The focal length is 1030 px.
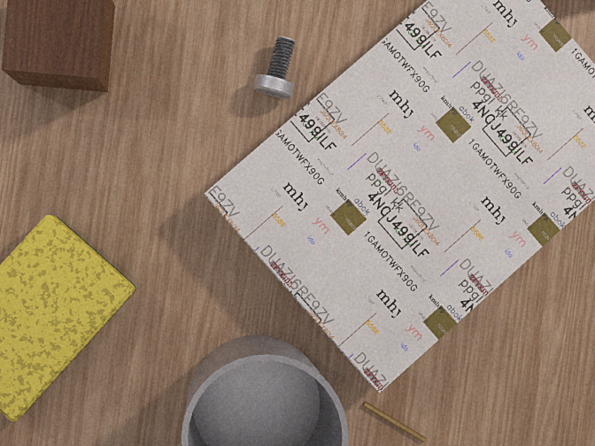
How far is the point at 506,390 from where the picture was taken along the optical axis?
621 millimetres

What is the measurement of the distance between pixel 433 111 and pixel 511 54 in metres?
0.057

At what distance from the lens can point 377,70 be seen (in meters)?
0.588

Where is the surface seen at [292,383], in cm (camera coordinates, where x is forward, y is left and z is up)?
(60.6, 0.3, -9.5)

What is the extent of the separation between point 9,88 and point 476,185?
27.8cm

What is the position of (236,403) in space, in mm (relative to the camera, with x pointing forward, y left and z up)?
(603, 36, -106)

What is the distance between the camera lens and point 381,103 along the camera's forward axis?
1.927 feet

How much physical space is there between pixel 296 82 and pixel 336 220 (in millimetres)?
91

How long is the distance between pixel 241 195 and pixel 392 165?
8.8 cm

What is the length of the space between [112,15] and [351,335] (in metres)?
0.232

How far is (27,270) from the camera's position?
0.575 metres

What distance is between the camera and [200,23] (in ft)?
2.005

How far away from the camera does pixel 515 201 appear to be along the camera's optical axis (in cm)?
59.2

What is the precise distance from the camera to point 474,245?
1.935ft

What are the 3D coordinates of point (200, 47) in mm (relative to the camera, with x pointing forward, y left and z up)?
(611, 58, 105)

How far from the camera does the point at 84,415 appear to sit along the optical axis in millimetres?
600

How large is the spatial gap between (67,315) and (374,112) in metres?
0.208

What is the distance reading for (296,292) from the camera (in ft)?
1.906
